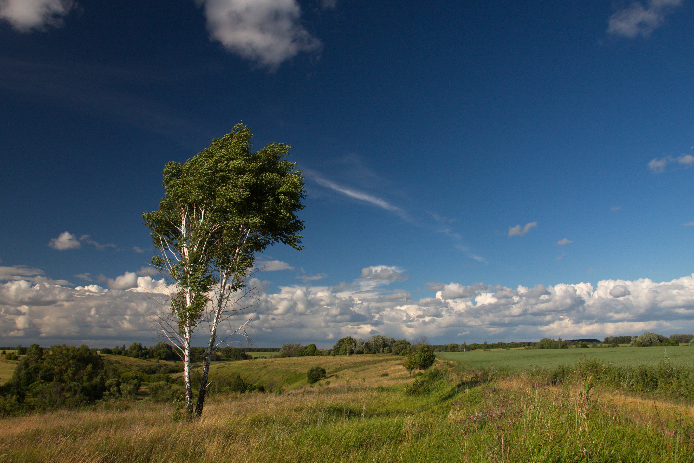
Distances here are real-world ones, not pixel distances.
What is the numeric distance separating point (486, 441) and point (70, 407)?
39.9m

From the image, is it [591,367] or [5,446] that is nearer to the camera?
[5,446]

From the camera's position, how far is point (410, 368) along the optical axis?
1594 inches

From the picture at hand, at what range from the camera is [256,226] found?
1330 cm

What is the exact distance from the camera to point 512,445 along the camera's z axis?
5176 mm

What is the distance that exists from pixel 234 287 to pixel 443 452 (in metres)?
9.49

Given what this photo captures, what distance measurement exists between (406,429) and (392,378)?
35.7 metres

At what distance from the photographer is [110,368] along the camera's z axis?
2500 inches

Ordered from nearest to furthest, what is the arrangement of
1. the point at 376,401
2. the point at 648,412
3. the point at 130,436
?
1. the point at 130,436
2. the point at 648,412
3. the point at 376,401

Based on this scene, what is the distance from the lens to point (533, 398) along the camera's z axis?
8772 millimetres

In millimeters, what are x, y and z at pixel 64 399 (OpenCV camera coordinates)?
(-40522, 23959, 44161)

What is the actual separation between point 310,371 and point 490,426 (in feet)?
206

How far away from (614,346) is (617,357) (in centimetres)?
4644

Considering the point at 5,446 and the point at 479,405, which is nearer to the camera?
the point at 5,446

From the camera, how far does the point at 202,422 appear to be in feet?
28.9

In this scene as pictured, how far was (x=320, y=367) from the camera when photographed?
6969 centimetres

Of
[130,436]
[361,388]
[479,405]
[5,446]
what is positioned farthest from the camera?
[361,388]

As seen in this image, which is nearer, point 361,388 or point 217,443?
point 217,443

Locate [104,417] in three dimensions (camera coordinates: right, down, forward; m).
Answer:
(-9.17, 7.00, 11.64)

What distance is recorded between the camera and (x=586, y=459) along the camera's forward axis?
436 cm

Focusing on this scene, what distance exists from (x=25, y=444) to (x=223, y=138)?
1143cm

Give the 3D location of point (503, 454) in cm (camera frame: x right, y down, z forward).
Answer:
(165, 236, 337)

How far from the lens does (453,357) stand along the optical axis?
61857 millimetres
